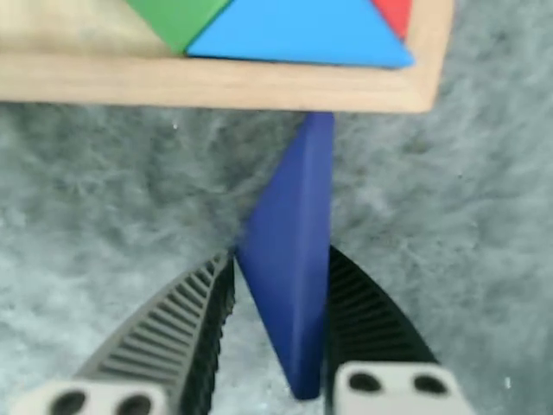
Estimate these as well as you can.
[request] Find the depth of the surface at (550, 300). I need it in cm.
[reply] 13.2 cm
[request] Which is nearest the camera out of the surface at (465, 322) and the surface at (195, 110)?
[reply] The surface at (195, 110)
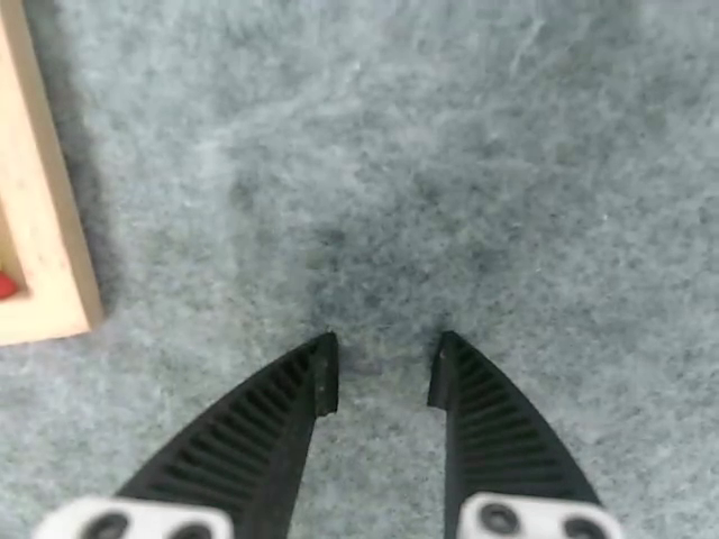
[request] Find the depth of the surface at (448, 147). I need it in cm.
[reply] 11.0 cm
